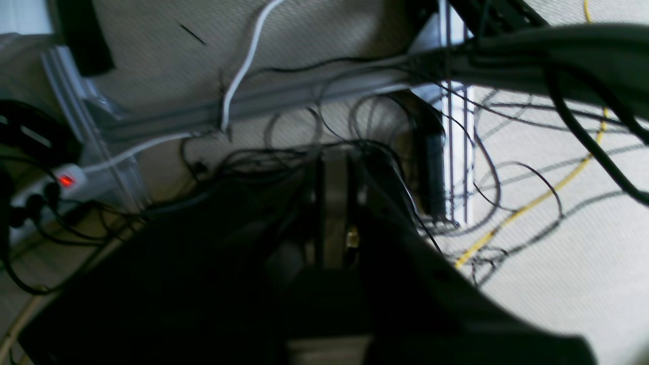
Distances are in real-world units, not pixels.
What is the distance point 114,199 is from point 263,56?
53.6 centimetres

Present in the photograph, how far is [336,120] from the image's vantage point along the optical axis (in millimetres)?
663

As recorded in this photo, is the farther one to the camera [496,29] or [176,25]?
[176,25]

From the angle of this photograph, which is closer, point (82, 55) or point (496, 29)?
point (496, 29)

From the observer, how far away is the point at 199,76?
0.622 meters

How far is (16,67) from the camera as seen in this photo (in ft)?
1.997

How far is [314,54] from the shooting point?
1.952ft

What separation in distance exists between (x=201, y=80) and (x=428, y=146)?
54.3cm

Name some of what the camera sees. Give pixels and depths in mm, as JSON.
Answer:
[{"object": "red light", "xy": [66, 180], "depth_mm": 570}]

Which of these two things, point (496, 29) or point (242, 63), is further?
point (242, 63)

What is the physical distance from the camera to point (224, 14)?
0.568 metres

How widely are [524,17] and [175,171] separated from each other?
2.590 feet

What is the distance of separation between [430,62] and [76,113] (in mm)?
789

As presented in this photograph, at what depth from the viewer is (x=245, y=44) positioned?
1.926 ft

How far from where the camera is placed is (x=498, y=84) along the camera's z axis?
0.338 meters

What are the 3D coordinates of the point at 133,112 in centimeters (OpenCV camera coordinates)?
(-48.3, -18.0, 67.3)

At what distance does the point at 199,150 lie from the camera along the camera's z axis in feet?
2.334

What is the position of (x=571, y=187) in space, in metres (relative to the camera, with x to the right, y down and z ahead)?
(0.640, 0.005, 0.722)
